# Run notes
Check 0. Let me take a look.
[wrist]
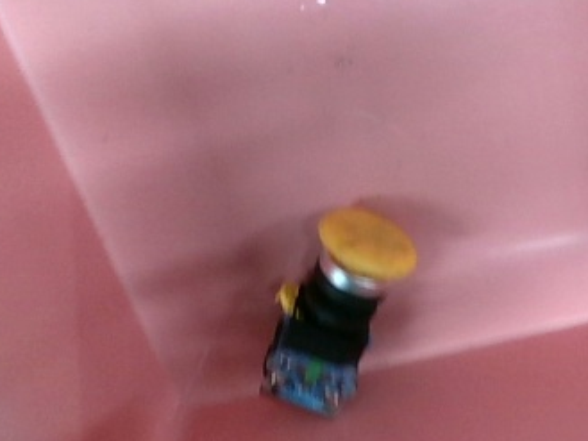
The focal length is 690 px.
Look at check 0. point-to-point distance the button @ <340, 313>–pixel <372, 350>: 45 mm.
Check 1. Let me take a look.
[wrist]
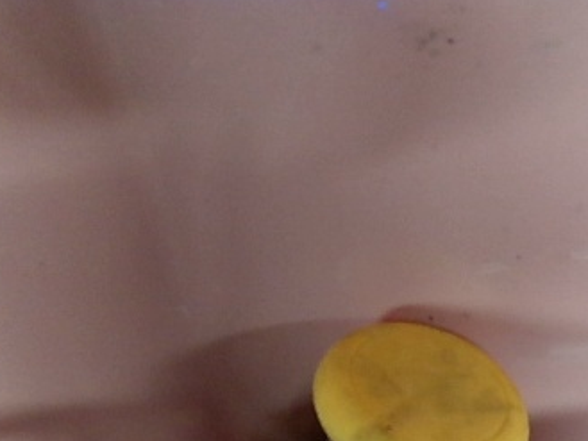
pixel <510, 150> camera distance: 118 mm.
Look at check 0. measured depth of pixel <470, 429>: 247 mm.
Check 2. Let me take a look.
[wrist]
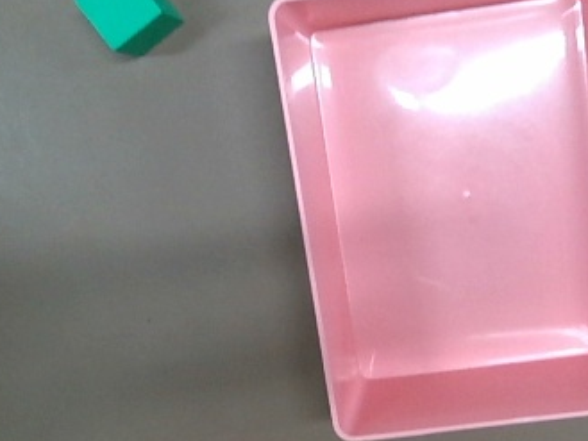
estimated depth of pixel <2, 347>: 661 mm.
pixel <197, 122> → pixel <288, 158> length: 81 mm.
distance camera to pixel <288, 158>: 587 mm.
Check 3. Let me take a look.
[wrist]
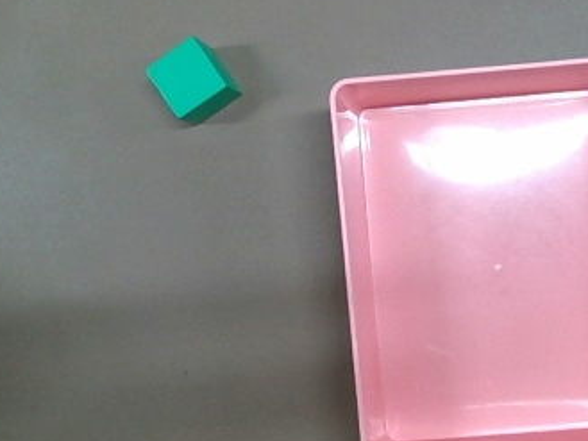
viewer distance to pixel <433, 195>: 594 mm.
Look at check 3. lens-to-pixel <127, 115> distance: 642 mm.
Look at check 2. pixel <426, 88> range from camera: 557 mm.
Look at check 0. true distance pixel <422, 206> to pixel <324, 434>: 99 mm.
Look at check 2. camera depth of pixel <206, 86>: 591 mm.
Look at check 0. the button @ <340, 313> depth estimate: 259 mm.
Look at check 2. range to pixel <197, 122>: 597 mm.
